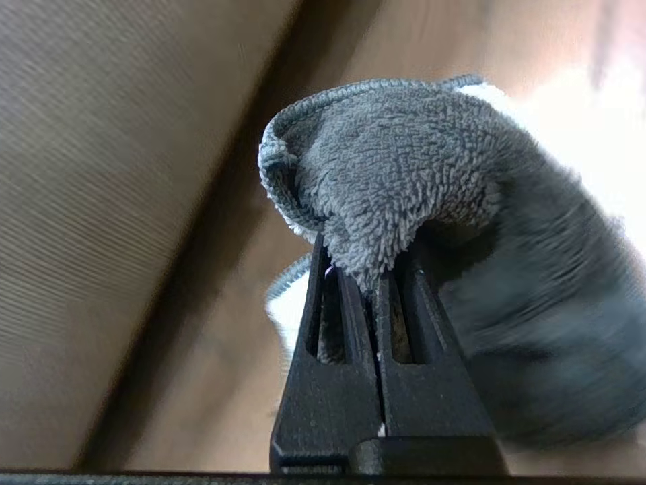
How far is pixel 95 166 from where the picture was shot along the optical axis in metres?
0.18

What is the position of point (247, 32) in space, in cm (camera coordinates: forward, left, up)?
(18.8, 3.3, 9.1)

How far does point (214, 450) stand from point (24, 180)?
150 mm

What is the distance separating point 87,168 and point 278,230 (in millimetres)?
87

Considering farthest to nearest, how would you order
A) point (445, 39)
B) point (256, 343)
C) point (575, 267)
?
point (256, 343), point (445, 39), point (575, 267)

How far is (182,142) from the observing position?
0.20m

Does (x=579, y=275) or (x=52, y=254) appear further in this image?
(x=52, y=254)

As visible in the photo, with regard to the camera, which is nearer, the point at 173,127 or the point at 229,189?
the point at 173,127

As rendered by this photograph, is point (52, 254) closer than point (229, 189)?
Yes

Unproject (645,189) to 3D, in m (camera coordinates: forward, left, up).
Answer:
(0.119, -0.089, 0.015)

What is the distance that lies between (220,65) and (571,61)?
135 mm

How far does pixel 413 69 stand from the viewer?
0.18m

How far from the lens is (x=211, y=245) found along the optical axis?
0.801 ft

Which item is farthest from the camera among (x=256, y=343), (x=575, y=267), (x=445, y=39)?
(x=256, y=343)

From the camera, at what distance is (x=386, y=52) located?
0.620 ft

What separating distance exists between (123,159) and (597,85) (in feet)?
0.59

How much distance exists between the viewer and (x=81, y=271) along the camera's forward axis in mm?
196

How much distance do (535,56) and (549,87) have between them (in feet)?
0.04

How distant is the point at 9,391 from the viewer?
0.20 metres

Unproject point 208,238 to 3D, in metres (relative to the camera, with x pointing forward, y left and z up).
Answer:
(0.246, 0.065, 0.002)

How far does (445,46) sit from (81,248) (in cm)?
17.5

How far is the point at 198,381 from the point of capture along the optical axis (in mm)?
235

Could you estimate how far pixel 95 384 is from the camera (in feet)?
0.76
